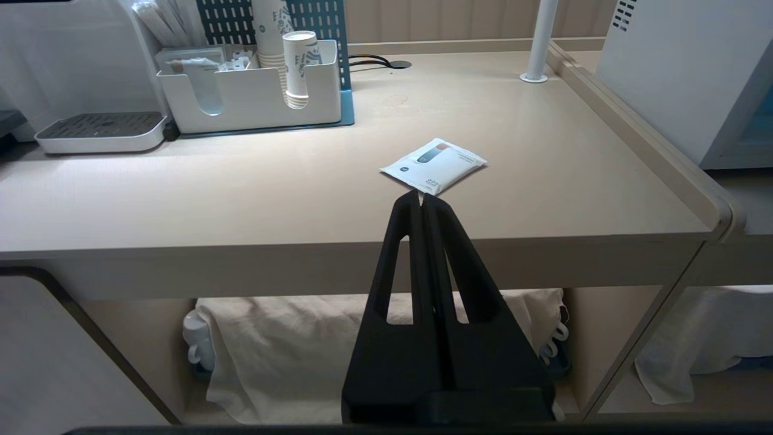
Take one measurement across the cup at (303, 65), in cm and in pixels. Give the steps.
Physical span ~ 9.9 cm
Edge pixels: (300, 30), (306, 95)
Apparent span = sqrt((306 - 300)**2 + (95 - 30)**2) = 65 px
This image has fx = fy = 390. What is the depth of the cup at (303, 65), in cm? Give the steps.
Depth = focal length * physical span / apparent span = 390 * 9.9 / 65 = 59.4 cm
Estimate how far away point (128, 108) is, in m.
0.68
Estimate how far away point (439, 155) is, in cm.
58.4
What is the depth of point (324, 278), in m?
0.49
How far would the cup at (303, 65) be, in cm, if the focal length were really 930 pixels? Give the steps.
Depth = focal length * physical span / apparent span = 930 * 9.9 / 65 = 141.6 cm
